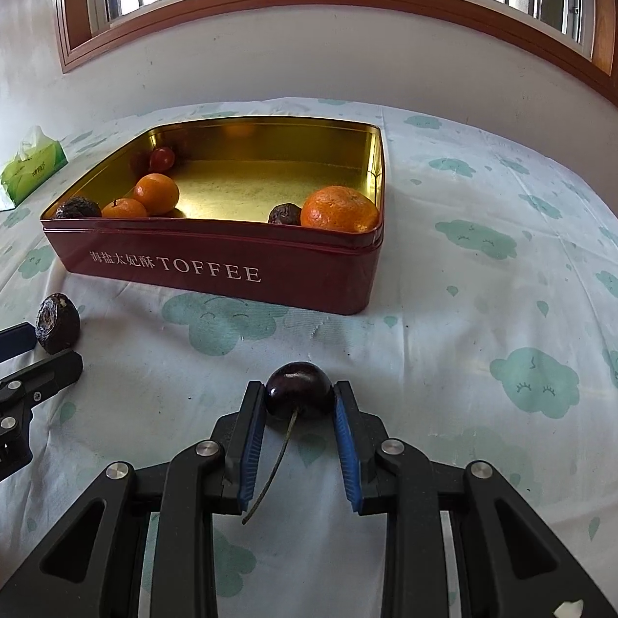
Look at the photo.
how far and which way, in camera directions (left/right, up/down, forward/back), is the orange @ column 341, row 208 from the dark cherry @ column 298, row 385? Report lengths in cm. 2.1 centimeters to the right; 7.8 centimeters up; 2.8 centimeters forward
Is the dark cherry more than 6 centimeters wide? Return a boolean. false
